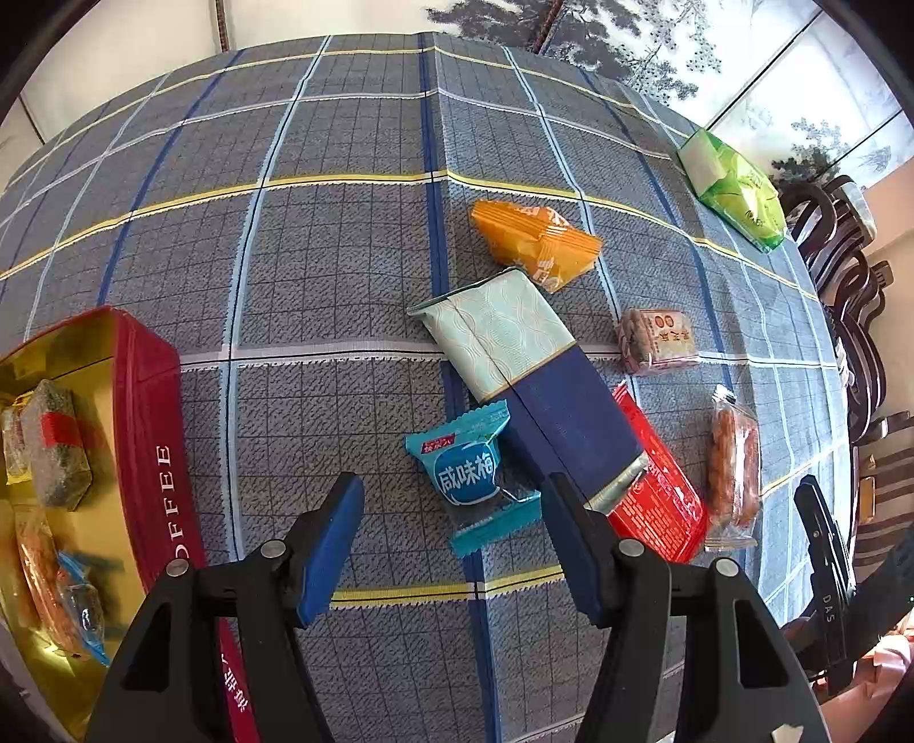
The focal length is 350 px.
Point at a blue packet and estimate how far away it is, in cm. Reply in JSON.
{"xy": [458, 452], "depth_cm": 12.4}
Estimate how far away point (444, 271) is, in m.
0.164
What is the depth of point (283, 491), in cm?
12.8
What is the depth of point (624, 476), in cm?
13.2
